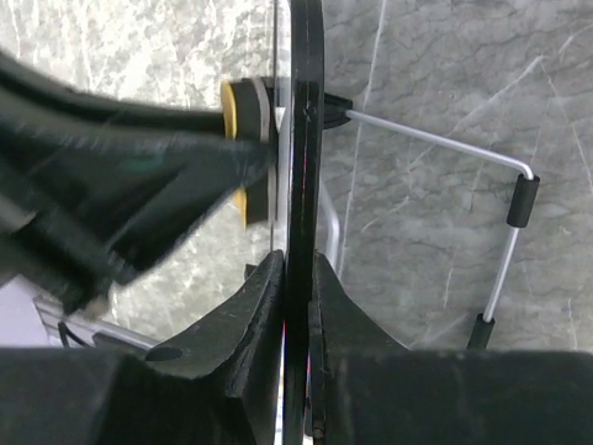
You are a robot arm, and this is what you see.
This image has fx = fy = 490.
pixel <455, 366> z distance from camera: 3.3 cm
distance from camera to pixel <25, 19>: 47.8 cm
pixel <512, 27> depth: 21.5 cm
